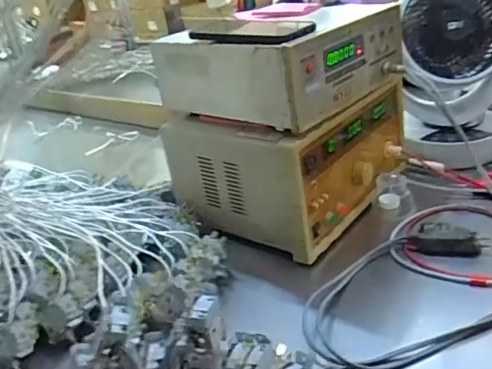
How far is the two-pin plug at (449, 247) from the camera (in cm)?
63.8
